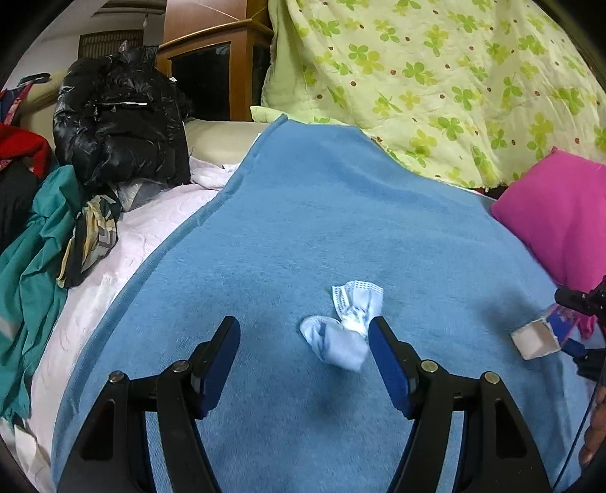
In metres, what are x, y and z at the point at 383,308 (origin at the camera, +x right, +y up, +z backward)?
(0.078, -0.046, -0.211)

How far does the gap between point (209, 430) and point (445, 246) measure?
34.6 cm

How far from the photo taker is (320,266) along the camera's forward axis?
0.249 metres

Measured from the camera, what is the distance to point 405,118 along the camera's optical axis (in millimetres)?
595

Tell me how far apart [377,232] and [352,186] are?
0.137 metres

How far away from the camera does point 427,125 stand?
605mm

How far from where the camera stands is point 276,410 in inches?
5.44

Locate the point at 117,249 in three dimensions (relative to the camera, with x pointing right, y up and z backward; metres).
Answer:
(-0.271, 0.016, -0.260)

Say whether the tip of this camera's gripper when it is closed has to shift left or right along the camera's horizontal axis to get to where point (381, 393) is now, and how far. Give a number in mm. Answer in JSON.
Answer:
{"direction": "right", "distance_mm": 60}

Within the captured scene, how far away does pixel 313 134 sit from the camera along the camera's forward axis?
17.58 inches

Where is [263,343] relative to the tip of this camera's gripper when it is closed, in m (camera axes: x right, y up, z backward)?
(-0.031, -0.032, -0.048)

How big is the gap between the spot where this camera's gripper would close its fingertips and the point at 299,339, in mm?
60

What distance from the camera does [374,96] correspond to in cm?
56.3

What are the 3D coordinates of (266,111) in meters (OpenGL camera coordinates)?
(-0.107, 0.438, -0.575)

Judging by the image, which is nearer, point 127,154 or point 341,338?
point 341,338

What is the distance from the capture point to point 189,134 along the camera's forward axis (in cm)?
50.7

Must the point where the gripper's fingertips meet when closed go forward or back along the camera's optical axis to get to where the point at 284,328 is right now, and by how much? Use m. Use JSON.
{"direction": "forward", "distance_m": 0.059}

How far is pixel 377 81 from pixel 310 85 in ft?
0.794

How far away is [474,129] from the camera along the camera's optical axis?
22.21 inches

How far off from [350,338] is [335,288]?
6.0cm

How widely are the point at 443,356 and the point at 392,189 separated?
1.046 ft

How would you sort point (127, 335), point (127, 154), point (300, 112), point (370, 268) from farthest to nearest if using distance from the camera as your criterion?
1. point (300, 112)
2. point (127, 154)
3. point (370, 268)
4. point (127, 335)

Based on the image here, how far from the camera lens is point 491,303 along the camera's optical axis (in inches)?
8.27

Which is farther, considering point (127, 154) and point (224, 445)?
point (127, 154)

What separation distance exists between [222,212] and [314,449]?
31.5 centimetres

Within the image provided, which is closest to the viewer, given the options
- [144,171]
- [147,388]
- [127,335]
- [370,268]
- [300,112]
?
[147,388]

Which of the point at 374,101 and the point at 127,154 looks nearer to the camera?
the point at 127,154
